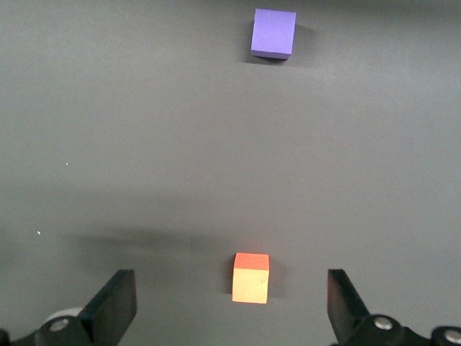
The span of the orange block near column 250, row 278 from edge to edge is 0.062 m.
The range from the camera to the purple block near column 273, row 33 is 0.488 m.
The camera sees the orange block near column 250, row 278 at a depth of 0.557 m.
